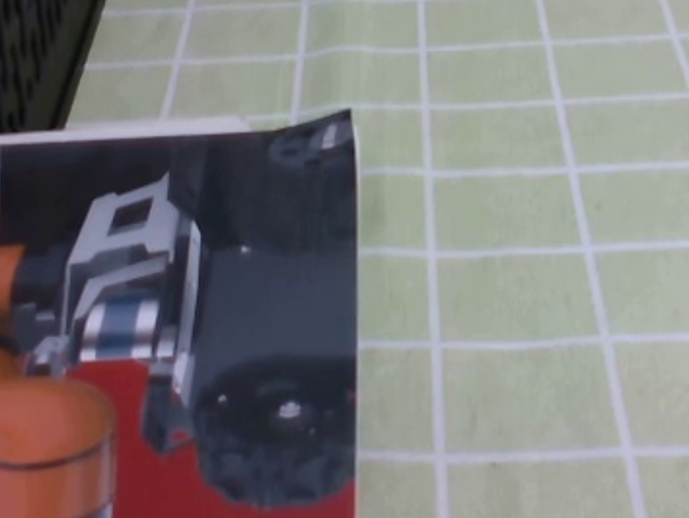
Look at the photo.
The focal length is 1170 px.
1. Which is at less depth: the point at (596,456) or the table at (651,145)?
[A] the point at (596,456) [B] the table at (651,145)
[A]
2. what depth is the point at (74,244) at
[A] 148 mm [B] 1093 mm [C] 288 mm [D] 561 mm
[C]
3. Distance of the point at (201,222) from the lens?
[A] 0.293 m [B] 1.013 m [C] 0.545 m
[A]
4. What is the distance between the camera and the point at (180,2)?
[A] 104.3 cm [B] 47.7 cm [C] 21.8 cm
[B]
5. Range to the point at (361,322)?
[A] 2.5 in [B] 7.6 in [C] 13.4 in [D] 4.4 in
[C]
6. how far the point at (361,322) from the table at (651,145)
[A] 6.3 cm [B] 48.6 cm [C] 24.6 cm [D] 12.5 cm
[D]
